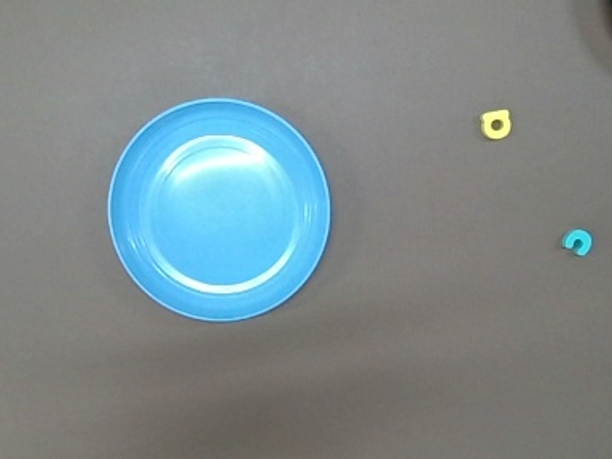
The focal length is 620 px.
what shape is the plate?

round, with a raised rim

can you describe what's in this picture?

a shiny blue plate sits empty on the left side of a plain grey-brown surface. off to the right are two small pieces that look like plastic letters, one yellow with a hole in it and one teal and curved like a c. part of something dark pokes into the top right corner.

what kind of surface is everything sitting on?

everything is on a plain, smooth grey-brown surface.

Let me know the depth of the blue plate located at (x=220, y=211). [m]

0.564

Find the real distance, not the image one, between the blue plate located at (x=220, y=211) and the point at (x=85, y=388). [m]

0.216

